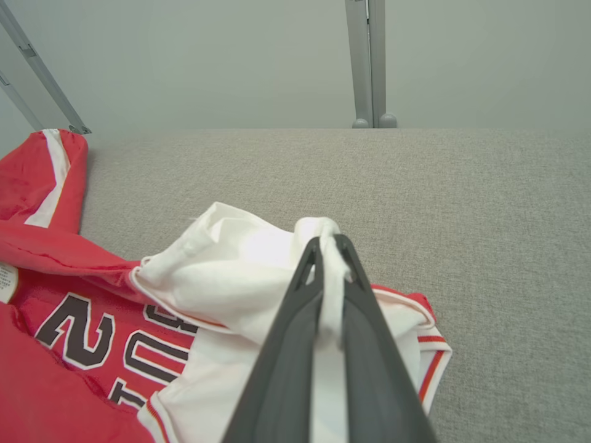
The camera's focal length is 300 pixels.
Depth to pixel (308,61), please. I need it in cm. 64.2
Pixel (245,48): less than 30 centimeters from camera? No.
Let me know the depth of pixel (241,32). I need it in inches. 25.7
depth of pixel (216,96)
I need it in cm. 78.8
